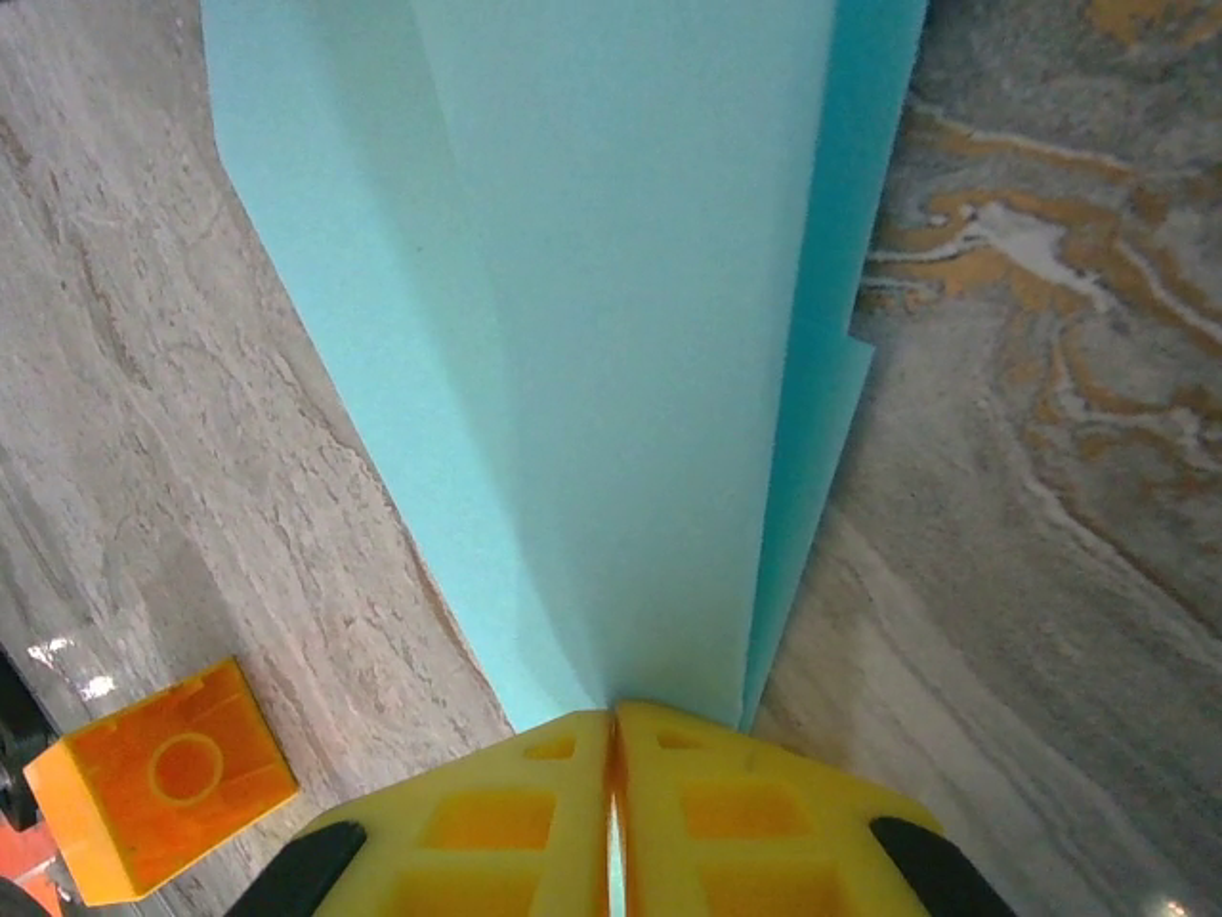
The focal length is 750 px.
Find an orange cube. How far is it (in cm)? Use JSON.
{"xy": [159, 782], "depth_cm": 13.8}
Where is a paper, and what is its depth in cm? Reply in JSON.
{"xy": [527, 211], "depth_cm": 7.5}
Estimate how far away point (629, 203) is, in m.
0.07
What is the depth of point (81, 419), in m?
0.17
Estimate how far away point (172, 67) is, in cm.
11.4
